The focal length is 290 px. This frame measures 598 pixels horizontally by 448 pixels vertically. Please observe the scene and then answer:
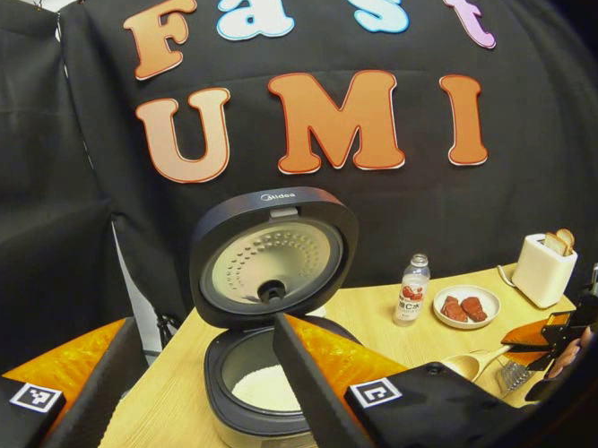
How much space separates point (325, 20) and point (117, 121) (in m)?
0.810

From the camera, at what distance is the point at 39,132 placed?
0.558 metres

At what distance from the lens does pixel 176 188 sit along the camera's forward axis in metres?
0.861

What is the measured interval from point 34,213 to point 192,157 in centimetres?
52.2

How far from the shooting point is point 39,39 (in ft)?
1.620

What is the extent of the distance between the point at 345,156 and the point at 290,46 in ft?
1.224

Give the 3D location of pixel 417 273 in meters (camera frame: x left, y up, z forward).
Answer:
(-0.261, -0.120, 0.573)

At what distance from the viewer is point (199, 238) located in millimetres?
298

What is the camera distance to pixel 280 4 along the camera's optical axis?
603 mm

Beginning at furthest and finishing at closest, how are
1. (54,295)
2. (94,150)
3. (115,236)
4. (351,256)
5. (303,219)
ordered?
(115,236) → (94,150) → (54,295) → (351,256) → (303,219)

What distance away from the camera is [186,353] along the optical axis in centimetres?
55.5

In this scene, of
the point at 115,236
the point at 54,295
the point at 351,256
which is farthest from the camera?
the point at 115,236

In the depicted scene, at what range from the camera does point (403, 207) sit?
775 millimetres

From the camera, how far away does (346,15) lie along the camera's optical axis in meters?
0.596

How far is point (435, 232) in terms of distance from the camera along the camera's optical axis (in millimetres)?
781

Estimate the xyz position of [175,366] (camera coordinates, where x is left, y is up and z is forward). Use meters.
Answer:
(0.233, -0.358, 0.505)

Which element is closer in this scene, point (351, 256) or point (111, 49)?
point (351, 256)

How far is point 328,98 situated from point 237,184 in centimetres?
38.3

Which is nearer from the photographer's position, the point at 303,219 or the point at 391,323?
the point at 303,219

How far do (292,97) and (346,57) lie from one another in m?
0.202

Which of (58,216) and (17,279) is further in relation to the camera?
(58,216)

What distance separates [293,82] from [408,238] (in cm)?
57.6

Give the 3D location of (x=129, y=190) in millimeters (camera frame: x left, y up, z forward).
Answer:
(612, 137, 903)
